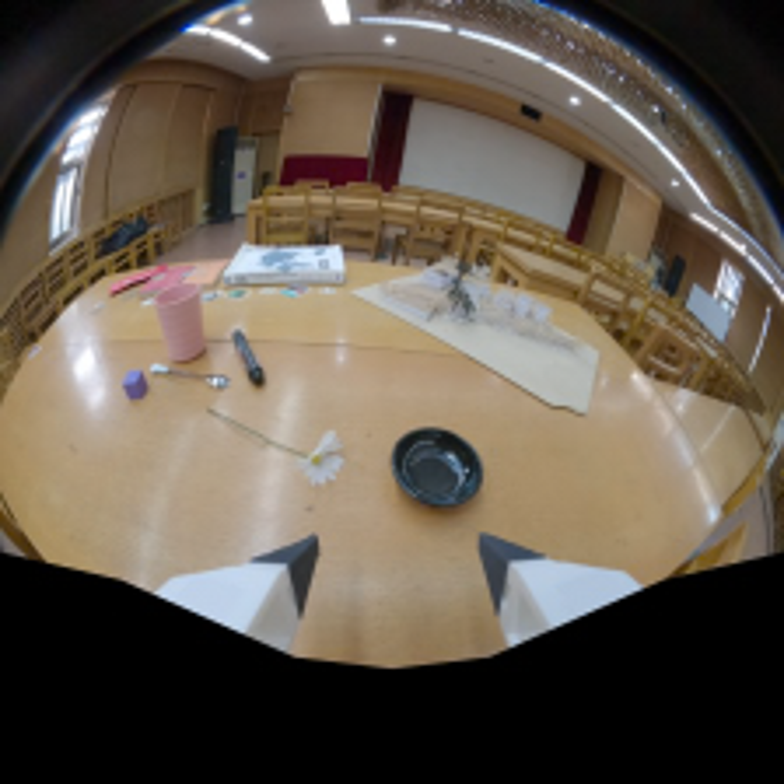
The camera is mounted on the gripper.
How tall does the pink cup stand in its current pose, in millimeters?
It stands 98 millimetres high.
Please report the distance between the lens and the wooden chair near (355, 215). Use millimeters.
Estimated at 1973 millimetres.
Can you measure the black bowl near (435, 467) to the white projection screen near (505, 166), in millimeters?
Best guess: 7508 millimetres.
